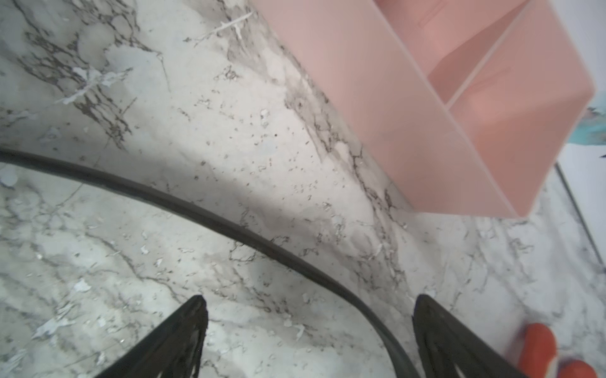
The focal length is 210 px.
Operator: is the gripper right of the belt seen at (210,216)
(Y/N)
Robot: Y
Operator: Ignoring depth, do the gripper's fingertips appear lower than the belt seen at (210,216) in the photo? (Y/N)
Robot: Y
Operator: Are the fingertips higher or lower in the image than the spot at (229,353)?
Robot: higher
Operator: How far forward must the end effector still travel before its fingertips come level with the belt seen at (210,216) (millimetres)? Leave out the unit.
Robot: 46
